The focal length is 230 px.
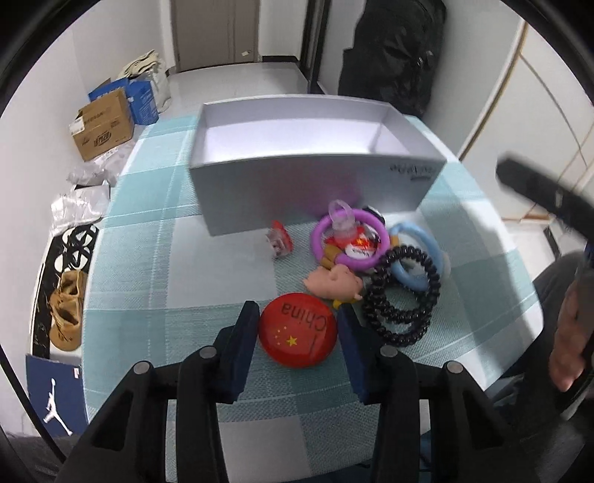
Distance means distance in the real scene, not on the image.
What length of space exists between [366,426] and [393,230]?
13.5cm

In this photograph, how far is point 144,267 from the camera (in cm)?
13.7

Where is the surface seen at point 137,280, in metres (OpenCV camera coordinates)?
(-0.111, 0.019, 0.131)

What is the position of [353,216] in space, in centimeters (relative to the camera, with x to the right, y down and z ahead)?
(3.9, -2.5, 15.0)

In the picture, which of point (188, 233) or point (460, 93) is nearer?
point (188, 233)

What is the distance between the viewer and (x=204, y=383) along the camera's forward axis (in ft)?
0.193

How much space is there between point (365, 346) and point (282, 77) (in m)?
1.930

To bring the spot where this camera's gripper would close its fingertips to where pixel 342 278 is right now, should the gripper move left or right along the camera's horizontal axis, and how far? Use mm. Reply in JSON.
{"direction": "right", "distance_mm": 26}

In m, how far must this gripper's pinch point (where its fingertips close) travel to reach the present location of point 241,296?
0.035

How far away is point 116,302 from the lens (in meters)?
0.121

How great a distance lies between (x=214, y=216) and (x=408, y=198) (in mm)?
151

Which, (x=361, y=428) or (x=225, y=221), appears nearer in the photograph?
(x=361, y=428)

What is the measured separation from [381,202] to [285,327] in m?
0.120

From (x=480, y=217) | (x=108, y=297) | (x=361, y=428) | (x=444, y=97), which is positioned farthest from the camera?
(x=444, y=97)

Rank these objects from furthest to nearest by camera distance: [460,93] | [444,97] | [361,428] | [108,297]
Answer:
[444,97] → [460,93] → [108,297] → [361,428]

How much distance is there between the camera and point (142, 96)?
0.735m

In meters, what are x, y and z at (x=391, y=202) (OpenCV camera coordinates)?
(0.077, -0.041, 0.170)

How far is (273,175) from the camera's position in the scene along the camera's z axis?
0.406 feet

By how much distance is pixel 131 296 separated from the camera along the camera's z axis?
4.92 inches

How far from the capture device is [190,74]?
4.797ft

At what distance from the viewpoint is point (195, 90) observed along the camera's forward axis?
1.218 m

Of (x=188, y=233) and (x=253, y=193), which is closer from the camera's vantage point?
(x=253, y=193)

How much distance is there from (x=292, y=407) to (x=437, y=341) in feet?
0.345

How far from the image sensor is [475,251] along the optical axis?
0.568 ft

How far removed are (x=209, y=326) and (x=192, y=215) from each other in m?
0.088

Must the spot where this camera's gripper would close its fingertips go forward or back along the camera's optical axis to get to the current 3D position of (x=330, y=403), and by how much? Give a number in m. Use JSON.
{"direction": "back", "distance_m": 0.023}

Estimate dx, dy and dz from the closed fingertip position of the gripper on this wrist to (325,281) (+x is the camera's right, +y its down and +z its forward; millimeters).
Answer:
(17, -19, 1)
